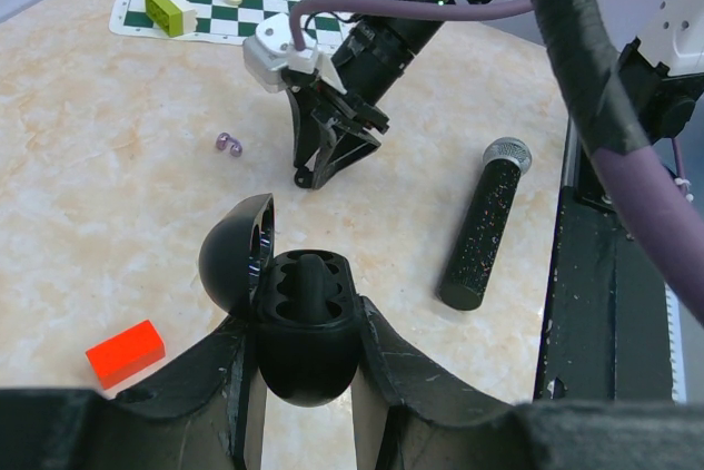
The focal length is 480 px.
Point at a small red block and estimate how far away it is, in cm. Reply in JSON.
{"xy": [127, 352], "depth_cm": 34.9}
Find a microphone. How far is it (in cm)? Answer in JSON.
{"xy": [506, 156], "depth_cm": 52.3}
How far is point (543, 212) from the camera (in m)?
0.544
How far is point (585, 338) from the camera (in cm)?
44.8
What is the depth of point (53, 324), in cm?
37.8
